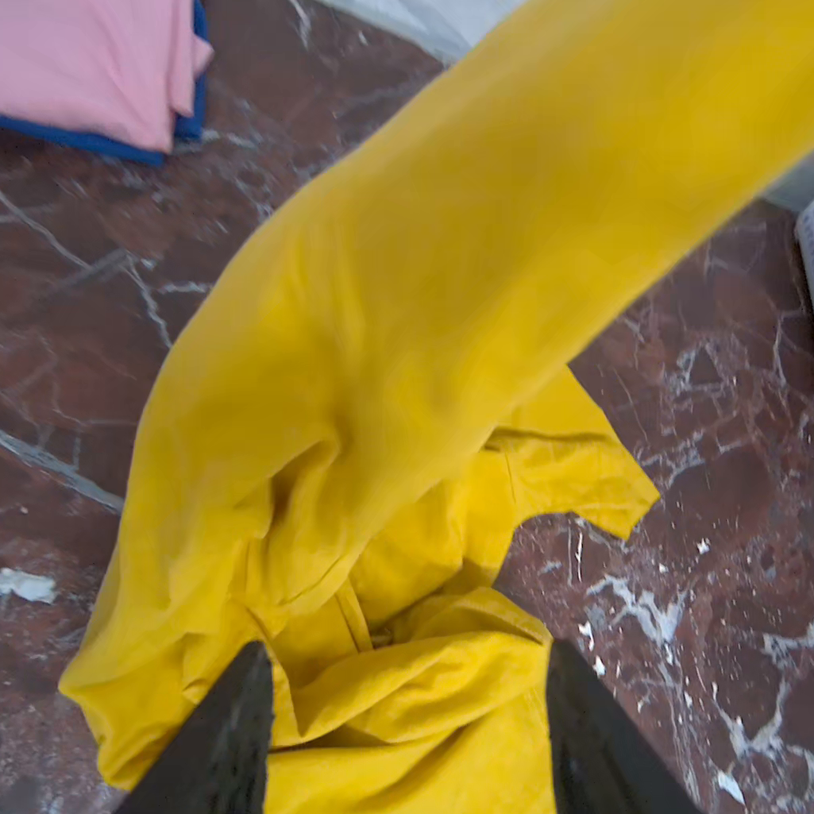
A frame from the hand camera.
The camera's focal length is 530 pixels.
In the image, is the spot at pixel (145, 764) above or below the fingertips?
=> below
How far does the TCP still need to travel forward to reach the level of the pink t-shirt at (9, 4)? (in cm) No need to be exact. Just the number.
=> 33
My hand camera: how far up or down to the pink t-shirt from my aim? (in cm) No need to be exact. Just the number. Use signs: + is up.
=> 13
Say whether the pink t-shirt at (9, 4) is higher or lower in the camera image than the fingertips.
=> higher
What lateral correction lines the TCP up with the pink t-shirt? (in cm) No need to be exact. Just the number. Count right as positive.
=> -24
